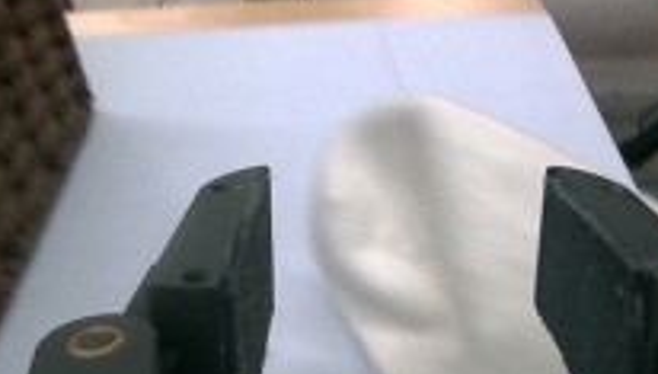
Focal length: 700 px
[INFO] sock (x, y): 429,238
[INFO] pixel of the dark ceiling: dark ceiling not visible
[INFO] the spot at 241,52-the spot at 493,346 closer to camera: the spot at 493,346
